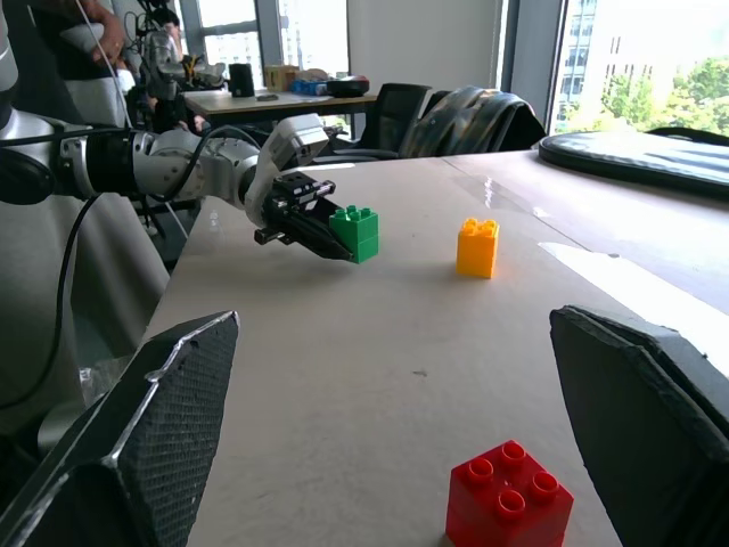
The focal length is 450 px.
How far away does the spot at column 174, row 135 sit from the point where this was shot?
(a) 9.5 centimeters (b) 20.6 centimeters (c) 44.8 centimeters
c

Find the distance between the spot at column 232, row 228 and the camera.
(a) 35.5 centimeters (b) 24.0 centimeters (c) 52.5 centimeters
c

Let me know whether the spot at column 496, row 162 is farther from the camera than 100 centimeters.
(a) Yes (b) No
b

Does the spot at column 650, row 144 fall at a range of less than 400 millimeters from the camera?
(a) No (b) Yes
a

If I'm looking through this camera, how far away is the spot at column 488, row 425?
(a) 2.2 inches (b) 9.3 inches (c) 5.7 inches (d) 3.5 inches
b

